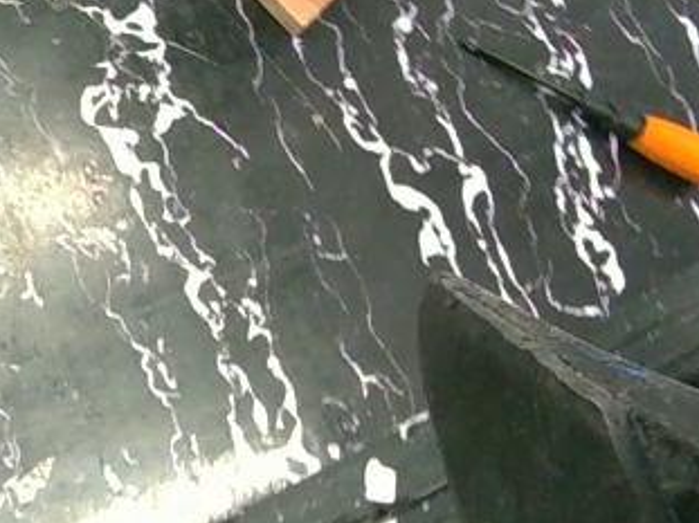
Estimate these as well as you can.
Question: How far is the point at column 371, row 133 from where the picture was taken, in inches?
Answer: Depth: 21.5 in.

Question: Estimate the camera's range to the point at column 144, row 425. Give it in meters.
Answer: Close to 0.449 m.

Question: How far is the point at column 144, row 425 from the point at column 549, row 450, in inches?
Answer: 14.2 in

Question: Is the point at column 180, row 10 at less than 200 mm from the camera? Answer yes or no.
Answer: no

